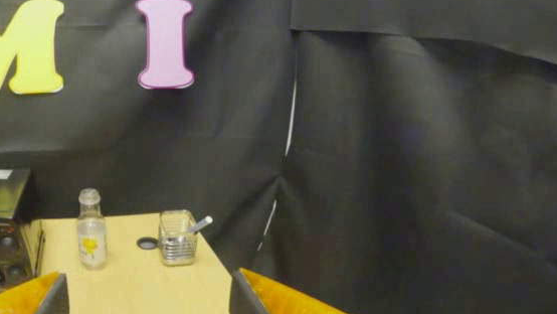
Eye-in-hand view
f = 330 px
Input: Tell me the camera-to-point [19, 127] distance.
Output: 26.5 in.
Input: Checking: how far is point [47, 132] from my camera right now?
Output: 28.5 in.
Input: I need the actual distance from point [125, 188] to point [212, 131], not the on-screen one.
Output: 13.4 in.
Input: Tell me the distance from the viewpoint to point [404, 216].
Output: 32.3 in.
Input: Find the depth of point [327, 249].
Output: 39.6 in.
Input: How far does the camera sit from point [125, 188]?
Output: 34.8 in.
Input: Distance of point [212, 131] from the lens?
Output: 39.3 in.
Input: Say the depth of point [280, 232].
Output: 45.9 in.
